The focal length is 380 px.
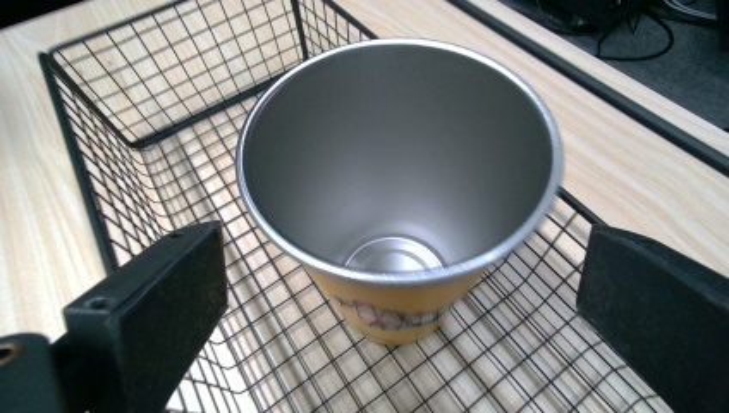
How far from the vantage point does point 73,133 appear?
0.160m

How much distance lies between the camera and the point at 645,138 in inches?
9.52

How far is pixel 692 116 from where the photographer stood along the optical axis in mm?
250

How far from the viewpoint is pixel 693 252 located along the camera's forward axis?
0.198 m

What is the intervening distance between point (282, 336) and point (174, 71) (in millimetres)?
241

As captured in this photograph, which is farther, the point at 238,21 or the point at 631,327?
the point at 238,21

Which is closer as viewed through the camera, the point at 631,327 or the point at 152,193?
the point at 631,327

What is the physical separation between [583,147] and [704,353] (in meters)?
0.210

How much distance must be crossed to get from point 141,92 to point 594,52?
1.444 metres

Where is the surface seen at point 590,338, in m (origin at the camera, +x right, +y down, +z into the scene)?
(0.108, 0.063, 0.178)

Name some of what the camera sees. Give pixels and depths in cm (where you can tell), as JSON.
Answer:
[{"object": "basket", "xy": [93, 140]}, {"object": "cup", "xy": [396, 164], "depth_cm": 16.8}]

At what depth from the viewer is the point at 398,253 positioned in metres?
0.205

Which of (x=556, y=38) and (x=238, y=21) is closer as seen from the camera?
(x=556, y=38)

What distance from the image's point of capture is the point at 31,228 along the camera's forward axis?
0.756ft

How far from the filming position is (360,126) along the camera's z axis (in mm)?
149

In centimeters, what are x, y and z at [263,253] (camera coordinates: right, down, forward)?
(-5.7, 2.7, 21.1)

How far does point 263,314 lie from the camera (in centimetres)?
19.2

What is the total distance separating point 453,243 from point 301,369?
3.74 inches
